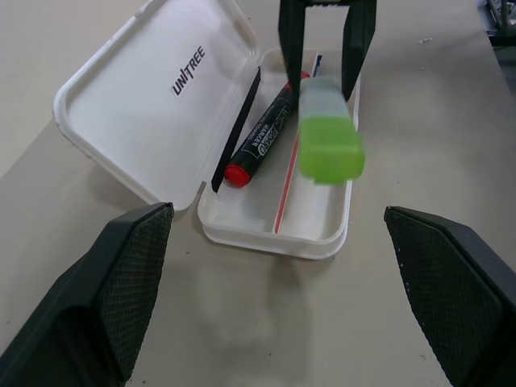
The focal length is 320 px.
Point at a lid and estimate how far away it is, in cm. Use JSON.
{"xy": [151, 106], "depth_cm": 18.1}
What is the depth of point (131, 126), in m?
0.167
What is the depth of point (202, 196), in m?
0.194
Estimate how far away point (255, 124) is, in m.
0.245
